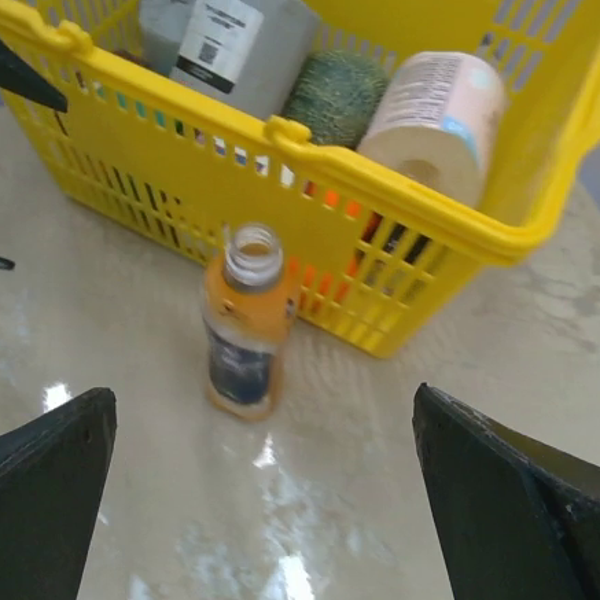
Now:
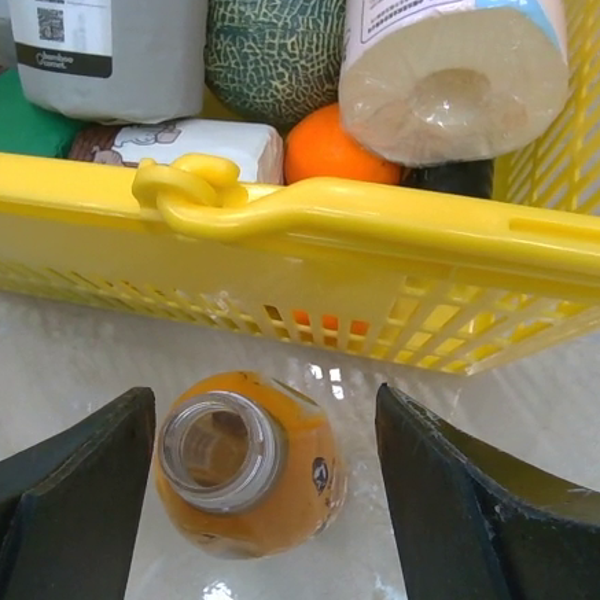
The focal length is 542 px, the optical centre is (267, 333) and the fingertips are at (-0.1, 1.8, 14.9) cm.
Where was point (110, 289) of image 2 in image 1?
[175, 218]
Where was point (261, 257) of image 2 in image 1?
[294, 196]
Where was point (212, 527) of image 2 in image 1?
[230, 298]
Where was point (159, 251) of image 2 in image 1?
[235, 183]
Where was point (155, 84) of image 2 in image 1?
[253, 109]
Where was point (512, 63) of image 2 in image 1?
[454, 168]
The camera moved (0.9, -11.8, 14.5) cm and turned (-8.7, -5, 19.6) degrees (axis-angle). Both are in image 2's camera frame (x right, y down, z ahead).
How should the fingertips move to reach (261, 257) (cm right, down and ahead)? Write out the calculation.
Match in image 1: (294, 196)
Lens distortion: small
With the camera's turn undone = (294, 196) rotated by (8.7, 5, -19.6) degrees = (279, 95)
Shift in y = 95 - 257 = -162 px
Pixels from centre = 95 - 333 = -238 px
Depth = (focal length * move down - pixels from centre * move ahead) / shift = (542 * (-11.8) - (-238) * 14.5) / (-162) = (-6395.6 - (-3451)) / (-162) = -2944.6 / (-162) = 18.2 cm
Right of the camera = (x - centre x) * depth / focal length = (261 - 267) * 18.2 / 542 = -0.2 cm
Down from the camera = (y - centre y) * depth / focal length = (257 - 333) * 18.2 / 542 = -2.6 cm
Offset = (right, down, depth) - fingertips = (-0.2, -2.6, 18.2) - (-0.1, 1.8, 14.9) = (-0.1, -4.4, 3.3) cm
If I closed now, would that point be between the fingertips? no
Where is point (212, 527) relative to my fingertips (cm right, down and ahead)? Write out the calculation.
Match in image 1: (230, 298)
Lens distortion: small
With the camera's turn undone = (230, 298) rotated by (8.7, 5, -19.6) degrees = (252, 222)
Shift in y = 222 - 527 = -305 px
Pixels from centre = 222 - 333 = -111 px
Depth = (focal length * move down - pixels from centre * move ahead) / shift = (542 * (-11.8) - (-111) * 14.5) / (-305) = (-6395.6 - (-1609.5)) / (-305) = -4786.1 / (-305) = 15.7 cm
Right of the camera = (x - centre x) * depth / focal length = (212 - 267) * 15.7 / 542 = -1.6 cm
Down from the camera = (y - centre y) * depth / focal length = (527 - 333) * 15.7 / 542 = 5.6 cm
Offset = (right, down, depth) - fingertips = (-1.6, 5.6, 15.7) - (-0.1, 1.8, 14.9) = (-1.5, 3.8, 0.8) cm
If I closed now, would that point be between the fingertips? no
